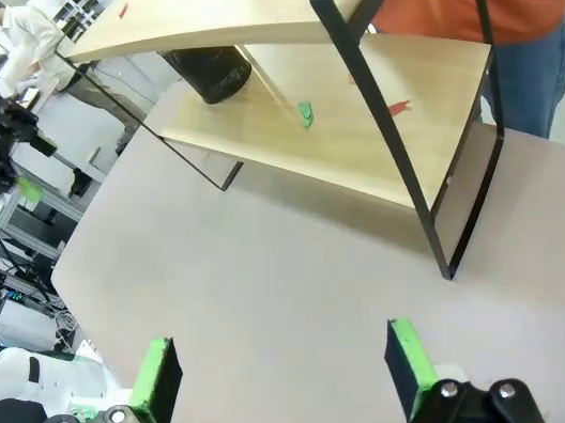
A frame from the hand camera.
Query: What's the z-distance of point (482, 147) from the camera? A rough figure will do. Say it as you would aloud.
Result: Forty-four centimetres
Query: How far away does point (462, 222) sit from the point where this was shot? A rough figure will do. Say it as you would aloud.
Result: Forty-one centimetres
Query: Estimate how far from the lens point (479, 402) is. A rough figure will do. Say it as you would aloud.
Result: Nine centimetres
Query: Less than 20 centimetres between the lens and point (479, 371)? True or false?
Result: False
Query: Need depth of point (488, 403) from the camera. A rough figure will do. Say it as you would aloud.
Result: Nine centimetres
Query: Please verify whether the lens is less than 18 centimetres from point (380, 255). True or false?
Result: False
